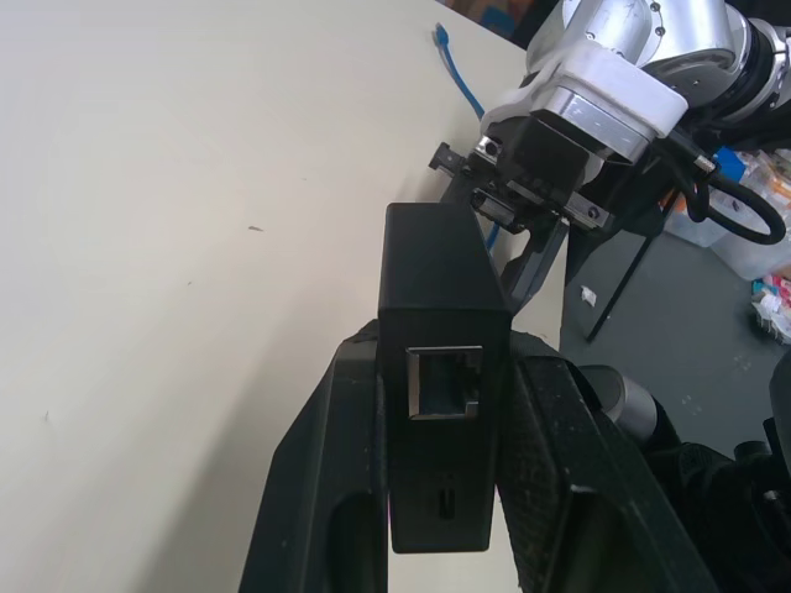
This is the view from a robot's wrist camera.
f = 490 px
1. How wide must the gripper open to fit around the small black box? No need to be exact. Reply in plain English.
It's about 2 centimetres across.
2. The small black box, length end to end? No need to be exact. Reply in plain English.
Looks like 7 centimetres.
